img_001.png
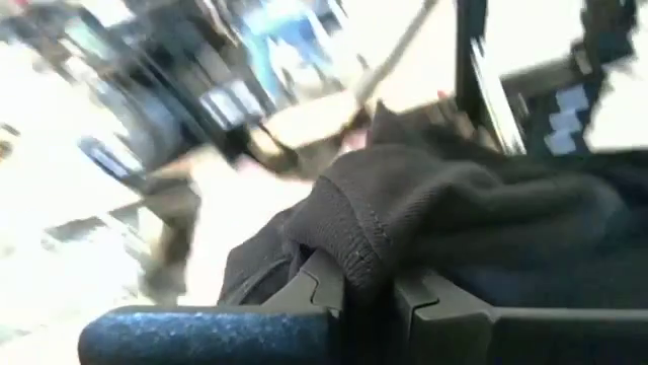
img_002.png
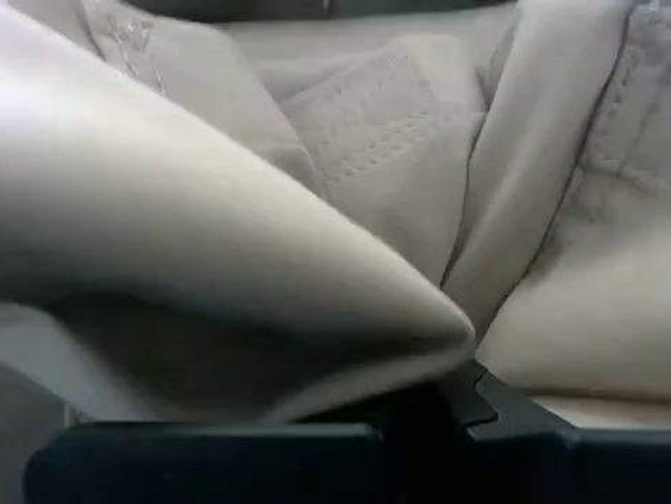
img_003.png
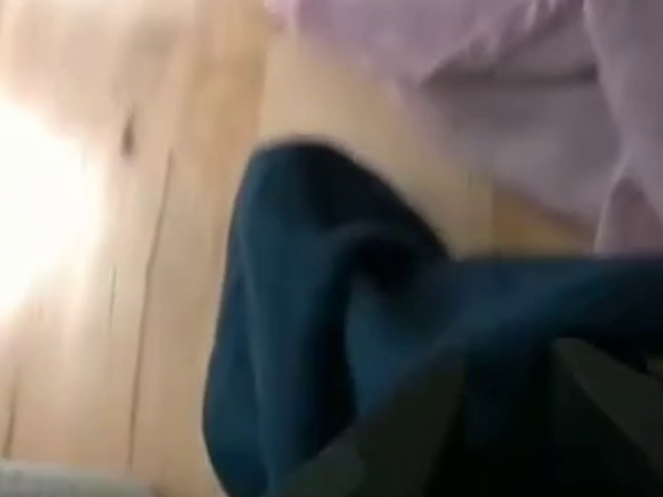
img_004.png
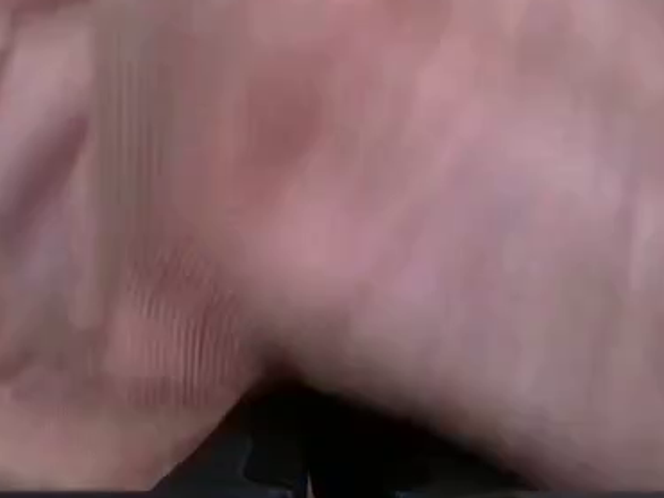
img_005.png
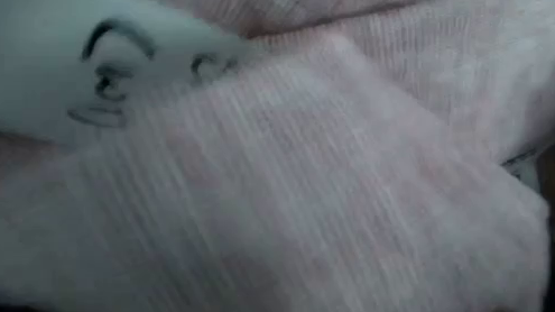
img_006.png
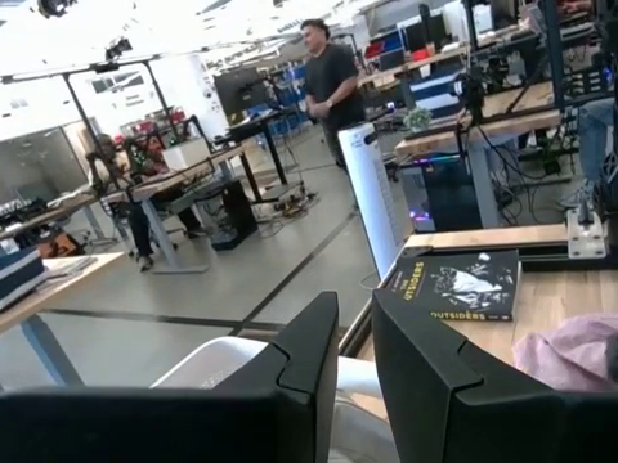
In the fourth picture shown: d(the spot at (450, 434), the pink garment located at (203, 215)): 5 cm
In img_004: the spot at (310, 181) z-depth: 9 cm
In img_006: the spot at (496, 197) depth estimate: 243 cm
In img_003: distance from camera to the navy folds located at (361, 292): 17 cm
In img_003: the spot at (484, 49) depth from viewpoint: 22 cm
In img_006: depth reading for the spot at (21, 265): 163 cm
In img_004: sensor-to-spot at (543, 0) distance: 10 cm
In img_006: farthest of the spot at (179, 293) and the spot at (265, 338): the spot at (179, 293)
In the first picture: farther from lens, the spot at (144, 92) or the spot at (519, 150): the spot at (519, 150)
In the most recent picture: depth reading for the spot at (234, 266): 382 cm
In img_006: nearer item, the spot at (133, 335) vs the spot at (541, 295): the spot at (541, 295)
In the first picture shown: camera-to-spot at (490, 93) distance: 50 cm
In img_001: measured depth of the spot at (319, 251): 9 cm
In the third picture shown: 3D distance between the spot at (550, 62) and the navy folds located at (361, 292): 10 cm
